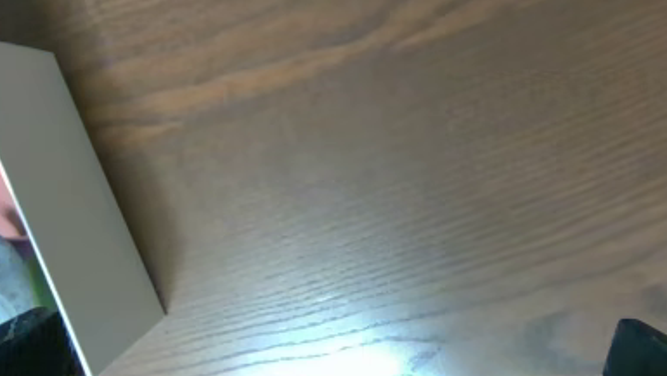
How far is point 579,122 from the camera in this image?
330mm

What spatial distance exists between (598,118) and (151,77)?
0.275 metres

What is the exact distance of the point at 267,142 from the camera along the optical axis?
351 millimetres

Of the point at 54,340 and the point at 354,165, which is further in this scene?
the point at 354,165

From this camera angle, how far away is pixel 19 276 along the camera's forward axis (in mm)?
272

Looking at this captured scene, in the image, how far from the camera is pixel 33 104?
31.7 cm

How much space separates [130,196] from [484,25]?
0.246 metres

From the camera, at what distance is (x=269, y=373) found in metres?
0.367

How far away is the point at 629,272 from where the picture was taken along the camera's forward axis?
0.337 meters

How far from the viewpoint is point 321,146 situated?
0.347 m

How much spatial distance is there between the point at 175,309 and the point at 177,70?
6.08 inches

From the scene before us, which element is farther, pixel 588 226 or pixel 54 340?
pixel 588 226

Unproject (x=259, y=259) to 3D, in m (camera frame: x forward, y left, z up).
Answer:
(0.360, 0.047, -0.045)

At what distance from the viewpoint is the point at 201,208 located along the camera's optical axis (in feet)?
1.181

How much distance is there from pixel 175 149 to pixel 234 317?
0.375ft

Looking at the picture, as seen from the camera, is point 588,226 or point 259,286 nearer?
point 588,226

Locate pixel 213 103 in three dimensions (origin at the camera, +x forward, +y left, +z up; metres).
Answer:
(0.352, 0.075, 0.054)

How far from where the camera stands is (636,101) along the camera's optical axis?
0.325 meters

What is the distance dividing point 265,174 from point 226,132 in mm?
36

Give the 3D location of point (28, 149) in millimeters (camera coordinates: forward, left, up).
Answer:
(296, 162, 20)

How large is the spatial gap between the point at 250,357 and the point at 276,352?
0.058ft
